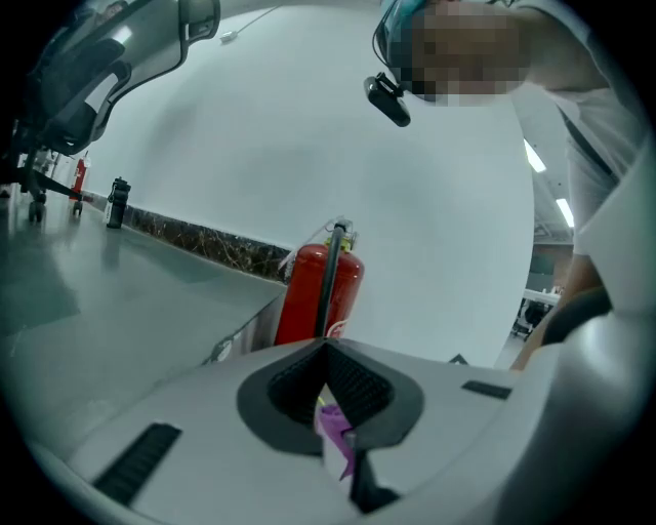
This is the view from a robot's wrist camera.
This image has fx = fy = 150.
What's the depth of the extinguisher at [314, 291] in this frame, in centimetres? about 23.2cm
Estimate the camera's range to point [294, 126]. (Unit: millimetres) about 373mm
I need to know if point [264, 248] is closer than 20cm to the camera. no
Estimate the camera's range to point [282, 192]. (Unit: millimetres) about 386mm
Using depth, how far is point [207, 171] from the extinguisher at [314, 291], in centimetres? about 51.2cm
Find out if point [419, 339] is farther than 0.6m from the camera no
